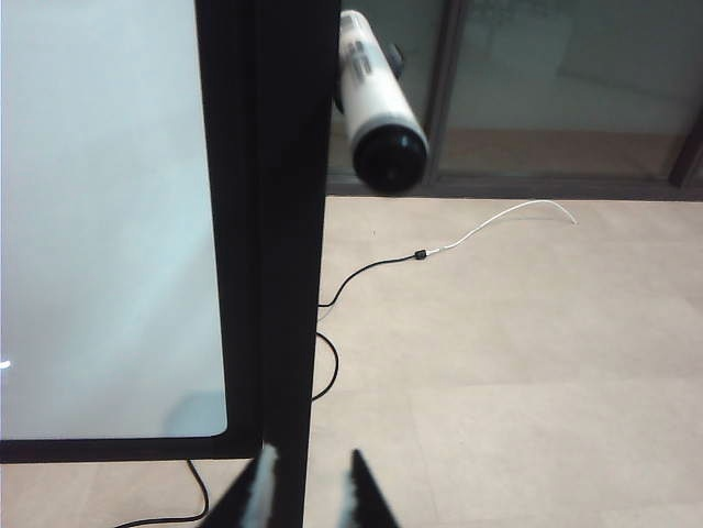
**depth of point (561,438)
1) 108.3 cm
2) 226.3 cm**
1)

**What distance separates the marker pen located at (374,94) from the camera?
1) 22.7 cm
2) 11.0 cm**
2)

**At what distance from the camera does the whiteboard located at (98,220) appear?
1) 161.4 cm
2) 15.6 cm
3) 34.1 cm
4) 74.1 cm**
2)

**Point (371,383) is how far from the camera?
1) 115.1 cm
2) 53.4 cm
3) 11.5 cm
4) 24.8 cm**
1)

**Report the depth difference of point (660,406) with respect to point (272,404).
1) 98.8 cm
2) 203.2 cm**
1)

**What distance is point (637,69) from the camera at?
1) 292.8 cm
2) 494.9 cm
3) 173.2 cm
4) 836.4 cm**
3)

